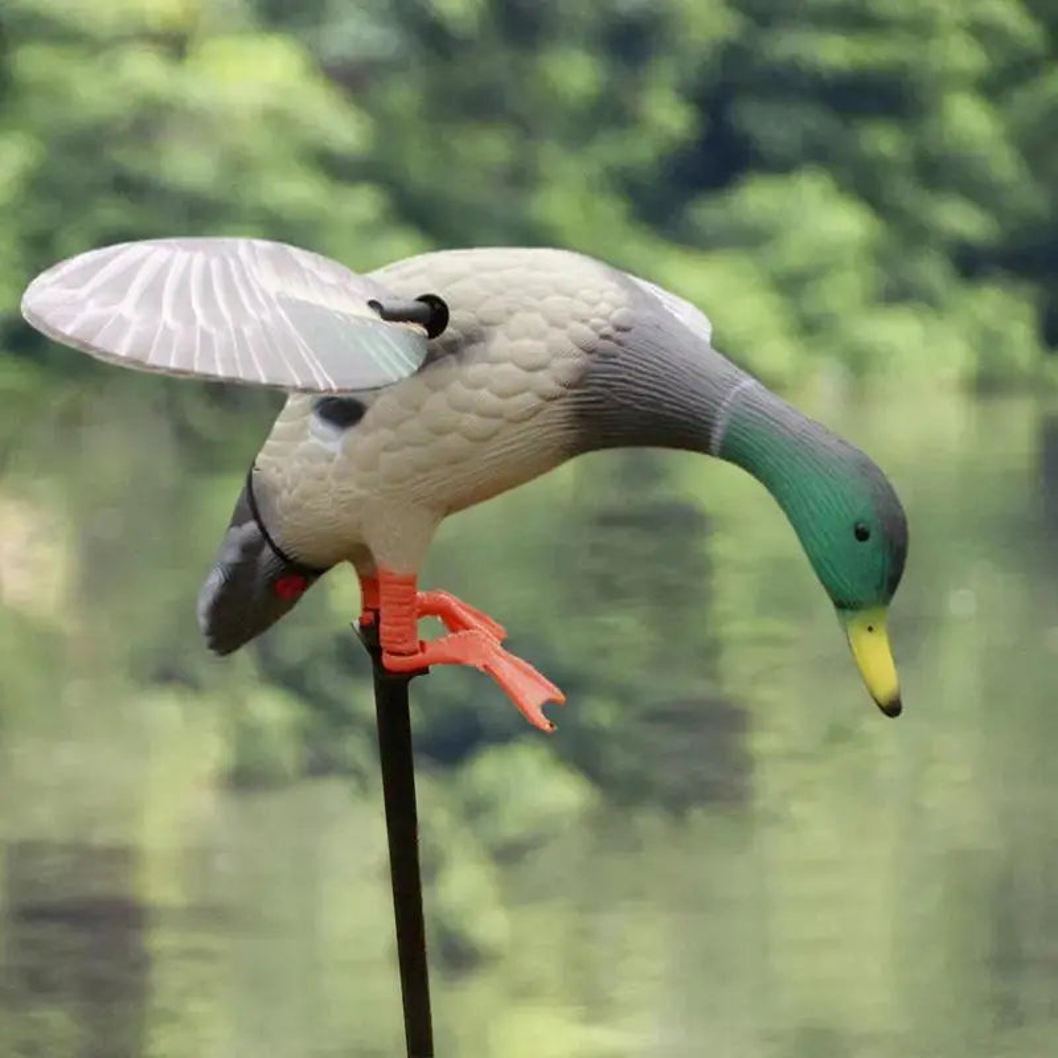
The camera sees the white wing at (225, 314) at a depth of 4.6 ft.
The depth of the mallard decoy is 4.9 ft.
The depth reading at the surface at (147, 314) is 4.6 ft.
